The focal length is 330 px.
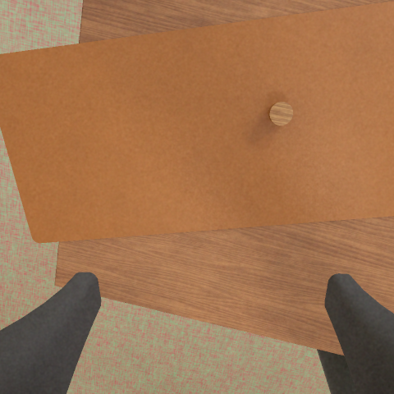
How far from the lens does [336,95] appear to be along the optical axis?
35.8 centimetres

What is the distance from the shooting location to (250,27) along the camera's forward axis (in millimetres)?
350

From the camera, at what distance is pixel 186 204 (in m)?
0.415

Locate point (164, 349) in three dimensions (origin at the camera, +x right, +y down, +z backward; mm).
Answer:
(-128, 609, -1323)

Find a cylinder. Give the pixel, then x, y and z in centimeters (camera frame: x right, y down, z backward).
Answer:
[280,112], at (8.9, -8.9, -34.7)

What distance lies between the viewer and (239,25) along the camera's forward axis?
35.0cm

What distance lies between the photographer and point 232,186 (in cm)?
40.2

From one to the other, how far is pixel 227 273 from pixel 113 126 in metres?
0.237

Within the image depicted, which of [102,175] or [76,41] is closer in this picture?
[102,175]

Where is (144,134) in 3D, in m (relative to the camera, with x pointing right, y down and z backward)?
(-0.061, -0.074, -0.397)

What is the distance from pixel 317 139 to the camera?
0.374m

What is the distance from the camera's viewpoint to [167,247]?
0.438 meters

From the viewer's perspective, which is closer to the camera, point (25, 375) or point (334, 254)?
point (25, 375)

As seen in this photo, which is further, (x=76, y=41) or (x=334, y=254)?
(x=76, y=41)

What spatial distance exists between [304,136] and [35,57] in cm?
31.9

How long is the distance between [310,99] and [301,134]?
0.041m

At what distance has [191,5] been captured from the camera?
13.87 inches

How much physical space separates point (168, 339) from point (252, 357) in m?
0.339
